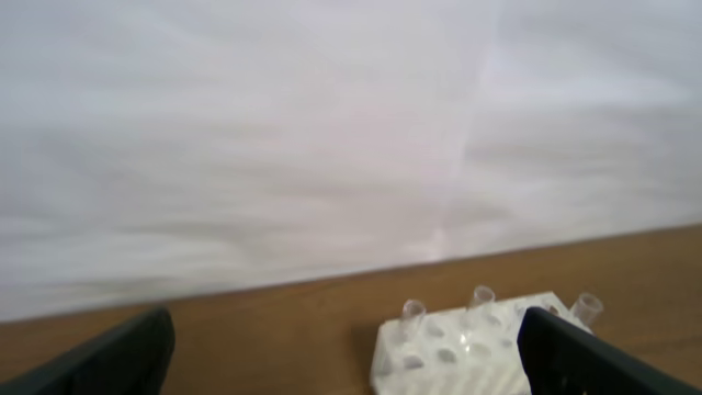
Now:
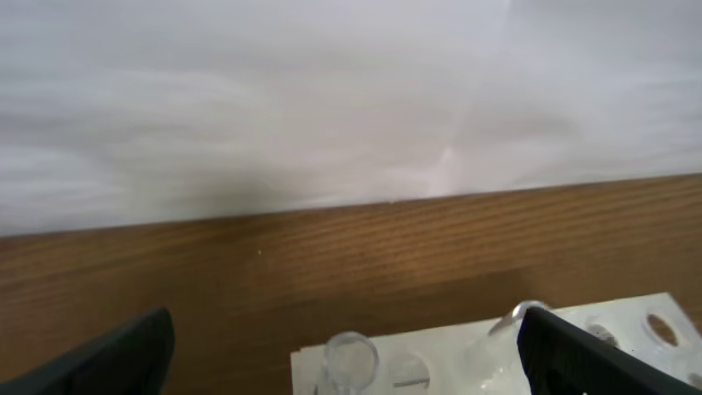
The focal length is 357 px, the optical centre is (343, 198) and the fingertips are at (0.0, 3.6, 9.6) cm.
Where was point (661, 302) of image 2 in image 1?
[550, 296]
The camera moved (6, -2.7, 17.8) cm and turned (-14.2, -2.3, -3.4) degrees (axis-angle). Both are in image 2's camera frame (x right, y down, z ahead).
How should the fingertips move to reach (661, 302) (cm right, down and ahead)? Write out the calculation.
Match in image 1: (550, 296)
Lens distortion: small
Without the rotation = (550, 296) rotated by (14.2, 2.3, 3.4) degrees = (557, 219)
Shift in x = 557 - 661 = -104 px
Pixels from centre = 557 - 343 = 214 px
Depth = (focal length × move right - pixels from centre × move ahead) / shift = (357 × 6 - 214 × 17.8) / (-104) = (2142 - 3809.2) / (-104) = -1667.2 / (-104) = 16.0 cm
Right of the camera ≈ 14.5 cm
Down from the camera ≈ 4.7 cm
Offset = (right, down, depth) - fingertips = (14.5, 4.7, 16.0) - (0.0, 3.6, 9.6) = (14.5, 1.1, 6.4) cm
Between the fingers? no
